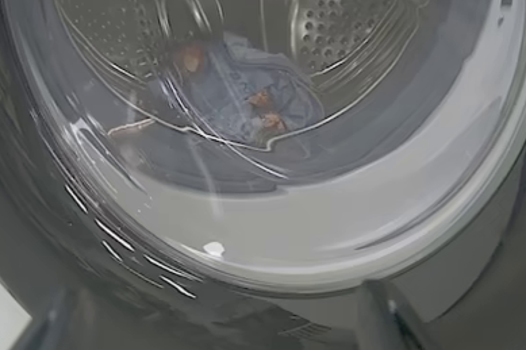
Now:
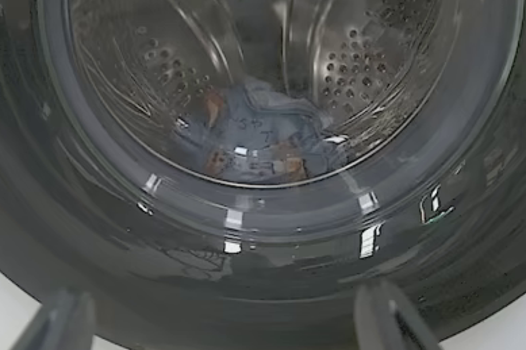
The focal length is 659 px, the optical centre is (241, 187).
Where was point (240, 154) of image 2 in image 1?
[218, 108]
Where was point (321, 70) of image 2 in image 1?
[299, 29]
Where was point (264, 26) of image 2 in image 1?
out of view
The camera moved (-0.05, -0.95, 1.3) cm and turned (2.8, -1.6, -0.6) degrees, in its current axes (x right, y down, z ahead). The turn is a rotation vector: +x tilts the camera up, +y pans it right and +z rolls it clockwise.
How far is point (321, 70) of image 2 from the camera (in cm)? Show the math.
In image 1: (299, 29)
Lens distortion: small
Corrected for the turn = (299, 29) rotated by (-2.8, 1.6, 0.6) degrees = (318, 63)
Shift in y = 63 - 70 = -7 px, too small to triangulate
Estimated depth ≈ 42.6 cm
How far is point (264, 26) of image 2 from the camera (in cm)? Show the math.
In image 1: out of view, so can't triangulate
Estimated depth ≈ 41.5 cm
